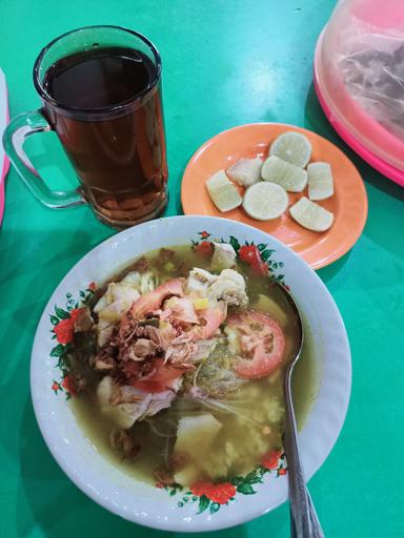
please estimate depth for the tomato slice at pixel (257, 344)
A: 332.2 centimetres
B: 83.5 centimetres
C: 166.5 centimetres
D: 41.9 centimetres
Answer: D
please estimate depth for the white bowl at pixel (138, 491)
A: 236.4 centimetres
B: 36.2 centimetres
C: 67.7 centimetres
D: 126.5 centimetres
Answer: B
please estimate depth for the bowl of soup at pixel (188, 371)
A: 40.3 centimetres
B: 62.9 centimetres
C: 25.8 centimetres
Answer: A
